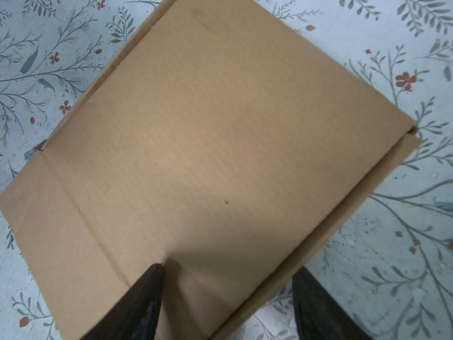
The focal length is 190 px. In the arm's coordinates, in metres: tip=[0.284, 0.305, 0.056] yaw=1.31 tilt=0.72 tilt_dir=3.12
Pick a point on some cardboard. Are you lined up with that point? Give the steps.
Cardboard: at (223, 142)
Spot straight below the gripper: (225, 274)
Error right in the picture ≈ 0.001 m
Error up in the picture ≈ 0.061 m
Picture right, in the arm's axes = (cos(yaw), sin(yaw)) = (cos(1.31), sin(1.31)) = (0.258, 0.966)
Picture up, in the arm's axes = (-sin(yaw), cos(yaw)) = (-0.966, 0.258)
Move = error right × picture right + error up × picture up = 0.001 × (0.258, 0.966) + 0.061 × (-0.966, 0.258) = (-0.059, 0.017) m
Goal = tip + move = (0.284, 0.305) + (-0.059, 0.017) = (0.225, 0.322) m
Length of the move = √((-0.059)² + 0.017²) = 0.061 m
Lined up (within 0.02 m)? 0.061 ≥ 0.02, so no
